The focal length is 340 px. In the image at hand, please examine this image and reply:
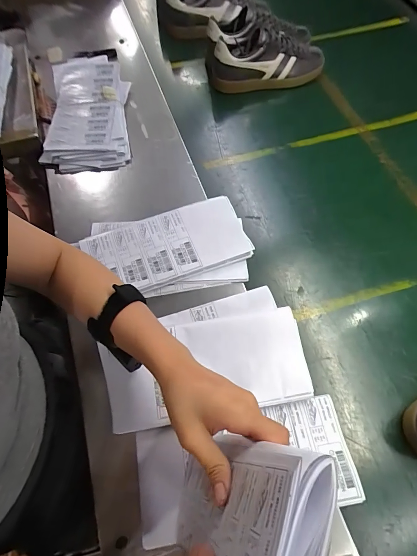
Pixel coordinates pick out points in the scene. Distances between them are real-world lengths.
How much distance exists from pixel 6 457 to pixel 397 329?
532 millimetres

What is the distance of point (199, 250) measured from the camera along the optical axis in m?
0.527

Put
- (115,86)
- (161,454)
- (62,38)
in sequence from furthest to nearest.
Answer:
(62,38)
(115,86)
(161,454)

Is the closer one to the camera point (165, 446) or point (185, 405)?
point (185, 405)

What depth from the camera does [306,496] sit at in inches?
7.16

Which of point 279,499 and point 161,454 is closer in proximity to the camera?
point 279,499

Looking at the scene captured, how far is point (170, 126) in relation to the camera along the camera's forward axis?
682 mm

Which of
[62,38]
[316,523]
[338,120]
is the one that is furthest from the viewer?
[62,38]

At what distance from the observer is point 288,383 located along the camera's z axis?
431mm

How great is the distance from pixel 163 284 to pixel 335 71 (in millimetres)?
833

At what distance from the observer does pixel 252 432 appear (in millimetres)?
267

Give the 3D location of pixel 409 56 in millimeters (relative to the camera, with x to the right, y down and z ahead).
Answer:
(548, -604, 912)

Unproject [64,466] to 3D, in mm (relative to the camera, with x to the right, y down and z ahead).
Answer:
(-172, 225, 401)

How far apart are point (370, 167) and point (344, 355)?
39.6 cm

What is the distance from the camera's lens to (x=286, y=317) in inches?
18.26

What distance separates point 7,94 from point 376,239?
0.794 m

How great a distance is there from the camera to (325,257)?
22.72 inches

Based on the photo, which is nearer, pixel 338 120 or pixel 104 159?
pixel 104 159

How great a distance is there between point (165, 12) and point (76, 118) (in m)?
0.447

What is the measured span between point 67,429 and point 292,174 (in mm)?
564

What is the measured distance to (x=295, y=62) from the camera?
0.757 meters

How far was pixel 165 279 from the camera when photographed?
508 mm

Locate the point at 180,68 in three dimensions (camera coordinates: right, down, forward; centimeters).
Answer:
(-7.1, -52.6, 84.3)
